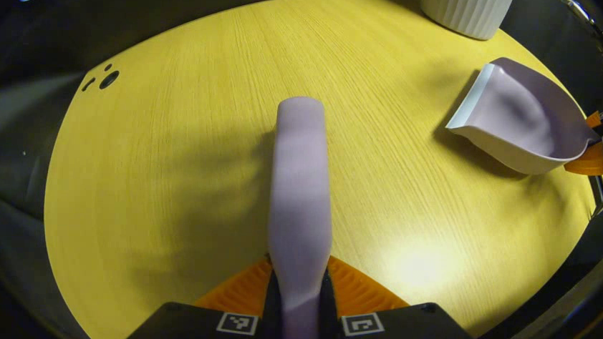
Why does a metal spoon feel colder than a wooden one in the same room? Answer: Metal conducts heat away from your hand faster than wood does.
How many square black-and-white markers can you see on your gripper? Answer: Two markers
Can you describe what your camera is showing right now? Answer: My gripper is holding a long pale purple object over a yellow wood-grain tabletop, with a lilac dustpan on the right and part of a ribbed white container at the top.
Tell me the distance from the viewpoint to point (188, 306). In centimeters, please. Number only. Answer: 6.8
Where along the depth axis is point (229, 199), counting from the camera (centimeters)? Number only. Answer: 17.3
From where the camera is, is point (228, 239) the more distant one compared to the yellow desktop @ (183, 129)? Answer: No.
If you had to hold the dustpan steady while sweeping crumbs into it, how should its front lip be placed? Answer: Flat against the surface
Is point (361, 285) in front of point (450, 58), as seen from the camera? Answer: Yes.
